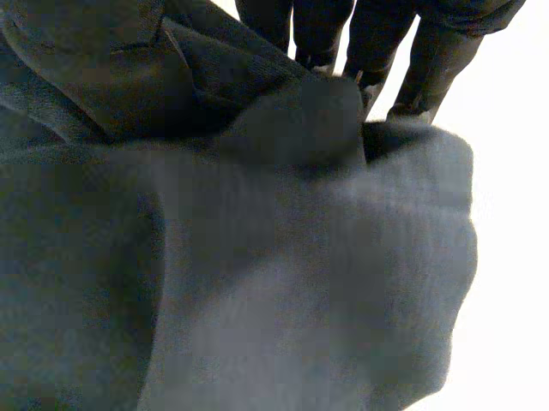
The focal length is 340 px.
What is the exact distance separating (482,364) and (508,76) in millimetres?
518

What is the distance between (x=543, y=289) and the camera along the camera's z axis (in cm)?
52.9

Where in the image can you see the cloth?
(258, 273)

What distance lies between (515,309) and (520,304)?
12 millimetres

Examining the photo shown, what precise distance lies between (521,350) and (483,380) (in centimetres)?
7.6

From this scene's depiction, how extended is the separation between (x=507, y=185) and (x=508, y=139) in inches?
3.44

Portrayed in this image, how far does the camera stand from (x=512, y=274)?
54.0cm

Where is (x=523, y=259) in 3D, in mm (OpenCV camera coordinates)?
(411, 93, 545)

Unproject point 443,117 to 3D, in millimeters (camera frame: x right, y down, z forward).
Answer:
(321, -159, 626)

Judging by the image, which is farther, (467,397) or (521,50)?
(521,50)

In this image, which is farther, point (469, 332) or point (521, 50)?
point (521, 50)

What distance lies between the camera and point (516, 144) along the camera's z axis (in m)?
0.598

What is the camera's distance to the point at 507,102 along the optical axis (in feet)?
2.037

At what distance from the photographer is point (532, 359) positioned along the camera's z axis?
1.656ft

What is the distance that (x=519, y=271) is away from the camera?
0.540 meters

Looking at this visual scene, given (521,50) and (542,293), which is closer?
(542,293)

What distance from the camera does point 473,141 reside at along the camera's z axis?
1.995ft

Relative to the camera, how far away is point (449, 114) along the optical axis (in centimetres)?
62.7
